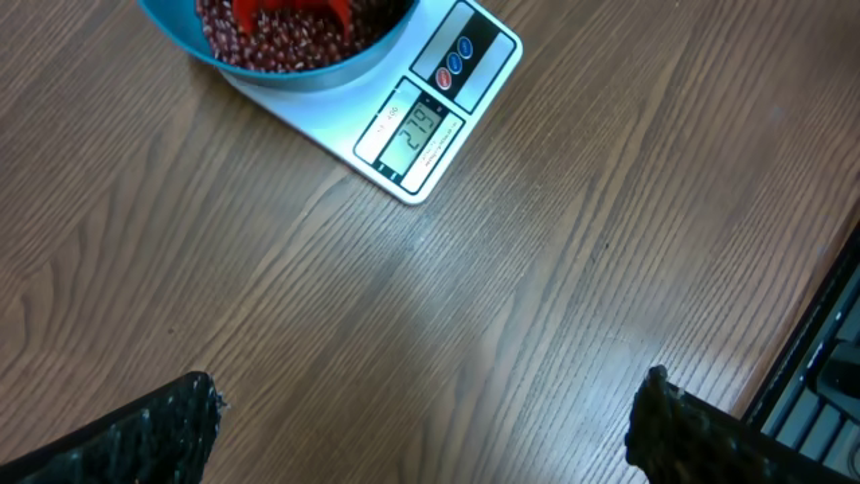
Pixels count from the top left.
Q1. How far is the bowl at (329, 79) from where the picture was taken?
[1] 15.5 cm
[2] 25.3 cm
A1. [2] 25.3 cm

Q2. Sideways adjustment for the bowl?
[1] 5.8 cm right
[2] 5.8 cm left
A2. [2] 5.8 cm left

Q3. If the gripper were to line up with the display, would it shift left or right?
[1] right
[2] left
A3. [2] left

Q4. Looking down the gripper's axis, how far ahead of the tips is the display?
[1] 24.4 cm
[2] 14.7 cm
[3] 8.8 cm
A4. [1] 24.4 cm

